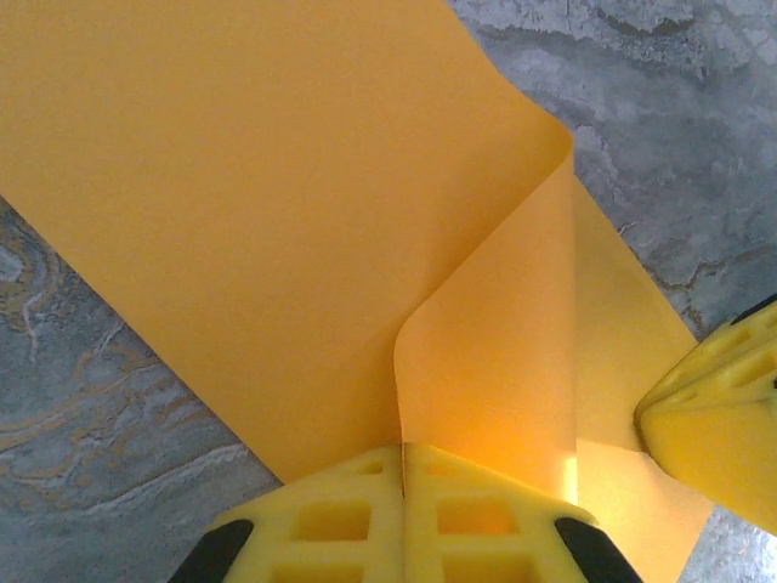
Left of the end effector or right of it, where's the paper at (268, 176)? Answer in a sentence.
Aligning the TCP with the paper at (268, 176) requires a shift to the left.
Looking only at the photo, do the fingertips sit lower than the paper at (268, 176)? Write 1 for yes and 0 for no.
1.
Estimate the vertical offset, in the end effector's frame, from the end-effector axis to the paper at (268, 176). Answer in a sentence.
For the arm to point straight at the paper at (268, 176), its up/down shift in the gripper frame is 2.0 inches up.
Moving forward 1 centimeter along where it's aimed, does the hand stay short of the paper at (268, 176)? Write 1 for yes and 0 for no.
1
